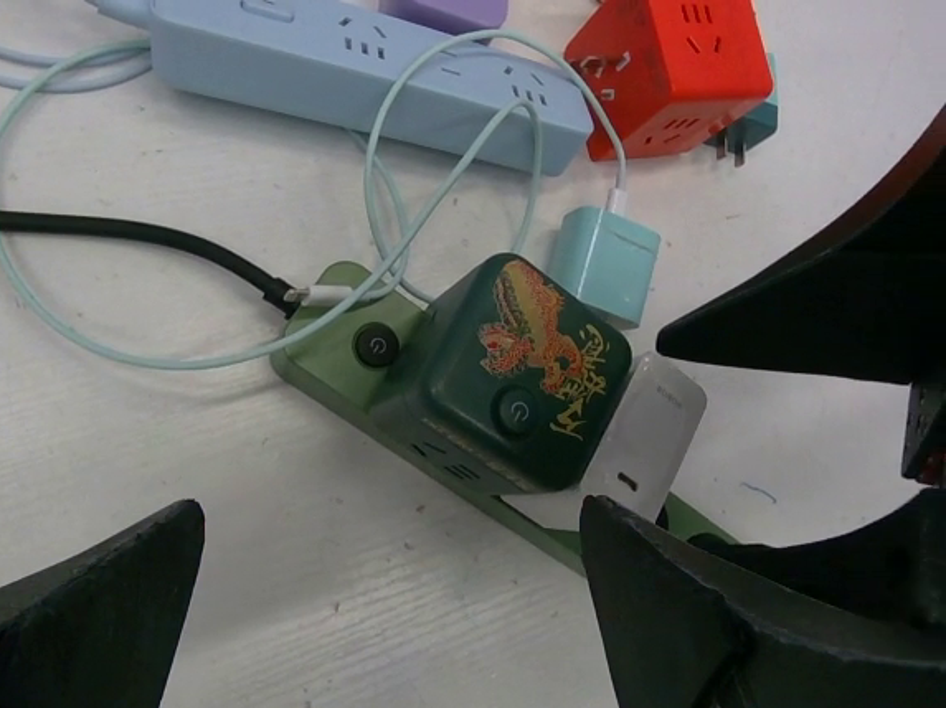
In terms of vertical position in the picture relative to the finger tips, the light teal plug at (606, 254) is further up.
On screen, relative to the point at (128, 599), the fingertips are higher.
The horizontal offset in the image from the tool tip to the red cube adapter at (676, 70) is 0.11 m right.
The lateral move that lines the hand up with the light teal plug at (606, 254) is 0.08 m right.
